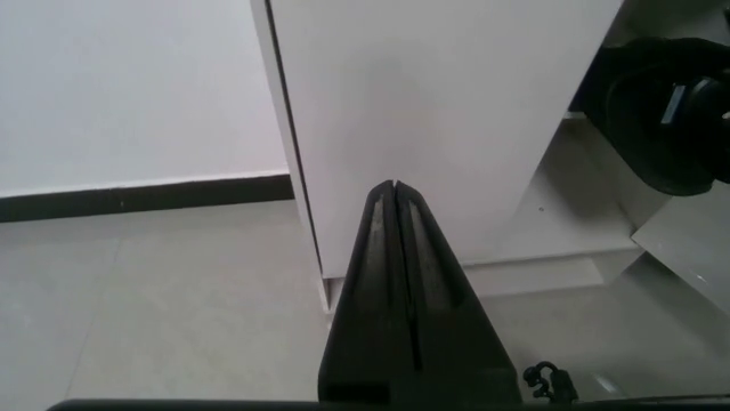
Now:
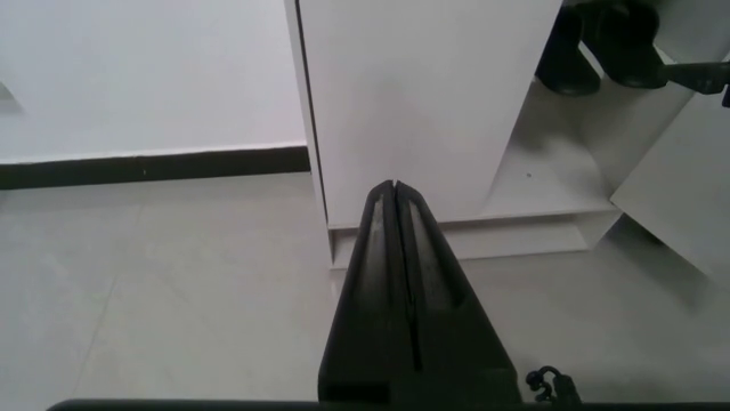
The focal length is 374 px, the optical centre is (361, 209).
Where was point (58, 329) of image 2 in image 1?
[21, 387]
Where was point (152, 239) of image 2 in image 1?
[129, 279]
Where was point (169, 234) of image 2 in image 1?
[148, 273]
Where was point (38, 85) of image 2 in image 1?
out of view
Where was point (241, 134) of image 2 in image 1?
[226, 162]
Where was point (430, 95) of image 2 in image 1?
[438, 145]
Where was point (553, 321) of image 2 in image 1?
[571, 371]
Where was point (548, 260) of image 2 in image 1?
[562, 300]
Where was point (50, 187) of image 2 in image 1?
[19, 220]
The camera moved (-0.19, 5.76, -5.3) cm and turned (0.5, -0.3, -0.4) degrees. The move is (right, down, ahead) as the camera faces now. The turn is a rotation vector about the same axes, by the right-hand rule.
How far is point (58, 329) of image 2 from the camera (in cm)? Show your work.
Match in image 1: (21, 387)
Lens distortion: small
Corrected for the turn = (21, 387) rotated by (-0.5, 0.3, 0.4) degrees = (22, 388)
Parallax in y = 388 - 329 = 59 px
Pixels from centre = 388 - 209 = 179 px
Depth = (focal length * move down - pixels from centre * move ahead) / parallax = (374 * 5.76 - 179 * (-5.3)) / 59 = (2154.24 - (-948.7)) / 59 = 3102.94 / 59 = 52.6 cm
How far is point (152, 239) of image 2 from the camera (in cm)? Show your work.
Match in image 1: (129, 279)
Lens distortion: small
Corrected for the turn = (129, 279) rotated by (-0.5, 0.3, 0.4) degrees = (131, 281)
Parallax in y = 281 - 239 = 42 px
Pixels from centre = 281 - 209 = 72 px
Depth = (focal length * move down - pixels from centre * move ahead) / parallax = (374 * 5.76 - 72 * (-5.3)) / 42 = (2154.24 - (-381.6)) / 42 = 2535.84 / 42 = 60.4 cm
